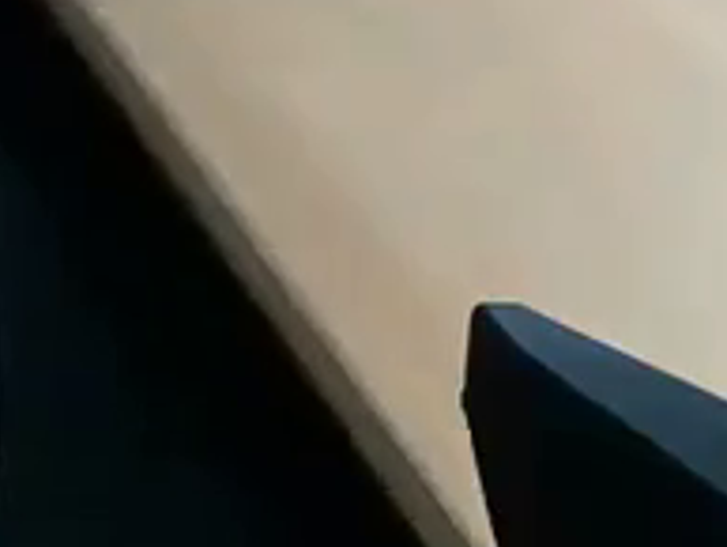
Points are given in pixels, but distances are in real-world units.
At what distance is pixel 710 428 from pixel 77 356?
0.138 m

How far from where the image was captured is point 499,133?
0.197 metres

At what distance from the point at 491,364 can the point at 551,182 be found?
3.75 inches

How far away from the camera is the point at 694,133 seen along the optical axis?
209mm

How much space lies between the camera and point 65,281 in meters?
0.210

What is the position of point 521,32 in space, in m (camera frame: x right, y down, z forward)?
(0.025, -0.040, 0.208)

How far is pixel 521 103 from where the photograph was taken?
0.201m

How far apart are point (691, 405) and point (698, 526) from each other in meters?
0.014

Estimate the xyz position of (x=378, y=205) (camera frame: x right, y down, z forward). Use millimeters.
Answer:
(2, -10, 184)

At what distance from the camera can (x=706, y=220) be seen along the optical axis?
20.1 cm

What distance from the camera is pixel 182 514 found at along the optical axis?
198 millimetres

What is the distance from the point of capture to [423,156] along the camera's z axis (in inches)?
7.50

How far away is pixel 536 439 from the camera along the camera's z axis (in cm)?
9.7

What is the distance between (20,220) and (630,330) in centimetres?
10.3

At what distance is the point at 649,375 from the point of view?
0.312 feet

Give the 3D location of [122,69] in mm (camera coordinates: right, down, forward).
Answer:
(-37, -31, 183)
